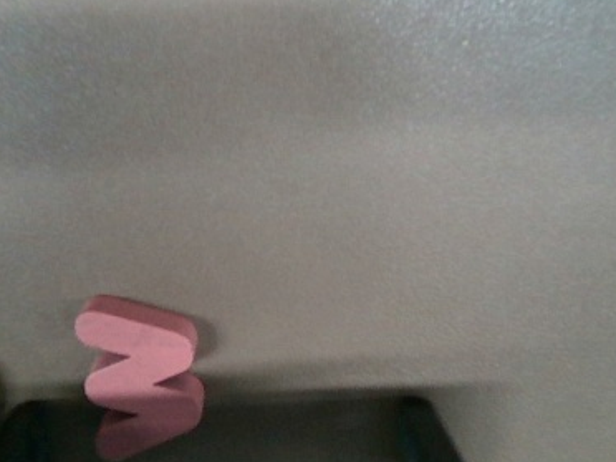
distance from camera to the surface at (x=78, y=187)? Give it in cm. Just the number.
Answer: 13.0
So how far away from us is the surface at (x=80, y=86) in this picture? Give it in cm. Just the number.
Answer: 12.4
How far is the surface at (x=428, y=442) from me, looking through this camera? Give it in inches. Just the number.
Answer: 5.3
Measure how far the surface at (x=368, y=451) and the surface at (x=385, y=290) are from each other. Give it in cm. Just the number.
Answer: 4.0
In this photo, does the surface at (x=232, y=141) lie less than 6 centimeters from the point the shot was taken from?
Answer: no
